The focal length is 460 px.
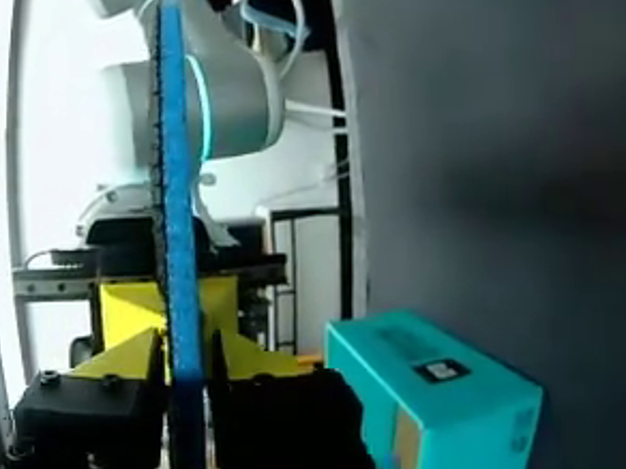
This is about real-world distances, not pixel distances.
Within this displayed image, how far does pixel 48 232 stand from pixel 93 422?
3.386m

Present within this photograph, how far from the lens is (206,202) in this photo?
310.4cm

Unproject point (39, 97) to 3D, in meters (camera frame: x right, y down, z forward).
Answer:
(-1.980, -0.979, 2.769)

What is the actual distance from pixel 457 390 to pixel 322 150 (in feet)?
9.611

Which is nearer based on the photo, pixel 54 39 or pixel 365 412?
pixel 365 412

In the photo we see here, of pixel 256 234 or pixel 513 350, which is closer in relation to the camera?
pixel 513 350

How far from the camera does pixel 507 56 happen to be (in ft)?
1.392

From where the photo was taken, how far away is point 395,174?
0.764m

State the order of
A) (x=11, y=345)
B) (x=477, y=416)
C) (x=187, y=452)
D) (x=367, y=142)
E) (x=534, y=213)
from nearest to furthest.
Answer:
1. (x=187, y=452)
2. (x=477, y=416)
3. (x=534, y=213)
4. (x=367, y=142)
5. (x=11, y=345)

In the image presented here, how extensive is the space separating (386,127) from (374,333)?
34.9 centimetres

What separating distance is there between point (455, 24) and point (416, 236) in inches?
12.66

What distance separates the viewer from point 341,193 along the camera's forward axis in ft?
10.901

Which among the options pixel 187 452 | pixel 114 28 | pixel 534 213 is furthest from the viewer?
pixel 114 28

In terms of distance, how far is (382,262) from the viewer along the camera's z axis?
0.852 metres

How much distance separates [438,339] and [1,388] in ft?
10.338

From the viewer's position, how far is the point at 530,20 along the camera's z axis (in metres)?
0.373

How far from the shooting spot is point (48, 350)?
299.6 centimetres

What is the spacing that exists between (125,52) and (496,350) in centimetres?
315.6

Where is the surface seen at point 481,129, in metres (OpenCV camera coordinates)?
(0.203, -0.112, 0.501)

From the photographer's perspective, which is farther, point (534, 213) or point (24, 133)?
point (24, 133)

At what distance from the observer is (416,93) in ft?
2.122

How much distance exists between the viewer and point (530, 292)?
0.435 meters

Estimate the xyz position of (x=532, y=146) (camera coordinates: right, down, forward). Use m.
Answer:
(0.225, -0.075, 0.413)
